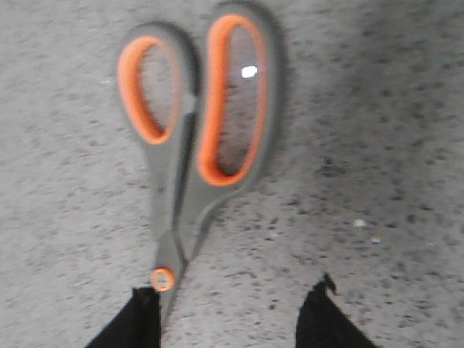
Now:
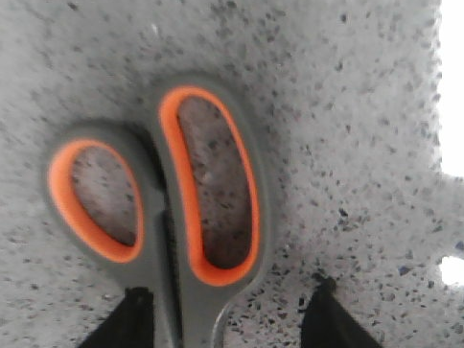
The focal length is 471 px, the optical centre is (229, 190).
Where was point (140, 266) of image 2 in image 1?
[163, 150]
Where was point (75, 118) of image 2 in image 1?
[153, 17]
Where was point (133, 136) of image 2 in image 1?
[189, 46]
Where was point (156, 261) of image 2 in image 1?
[175, 150]
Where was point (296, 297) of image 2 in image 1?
[271, 216]
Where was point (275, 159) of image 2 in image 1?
[290, 99]
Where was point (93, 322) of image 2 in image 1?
[123, 185]
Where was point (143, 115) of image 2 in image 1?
[201, 29]
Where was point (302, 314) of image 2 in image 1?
[272, 231]
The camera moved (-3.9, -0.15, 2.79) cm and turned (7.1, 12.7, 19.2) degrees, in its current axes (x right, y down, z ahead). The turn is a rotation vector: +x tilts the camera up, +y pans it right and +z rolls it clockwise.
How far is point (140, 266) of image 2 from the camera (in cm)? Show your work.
Same point in image 1: (163, 150)
Lens distortion: small
With the camera's turn undone = (163, 150) rotated by (-7.1, -12.7, -19.2) degrees = (53, 250)
Shift in x = 53 − 140 = -87 px
Pixels from centre = 53 − 229 = -176 px
Depth = (focal length × move right − pixels from centre × move ahead) / shift = (471 × (-3.9) − (-176) × 2.79) / (-87) = (-1836.9 − (-491.04)) / (-87) = -1345.86 / (-87) = 15.5 cm
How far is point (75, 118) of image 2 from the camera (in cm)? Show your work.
Same point in image 1: (153, 17)
Lens distortion: small
With the camera's turn undone = (153, 17) rotated by (-7.1, -12.7, -19.2) degrees = (0, 123)
Shift in x = 0 − 75 = -75 px
Pixels from centre = 0 − 229 = -229 px
Depth = (focal length × move right − pixels from centre × move ahead) / shift = (471 × (-3.9) − (-229) × 2.79) / (-75) = (-1836.9 − (-638.91)) / (-75) = -1197.99 / (-75) = 16.0 cm
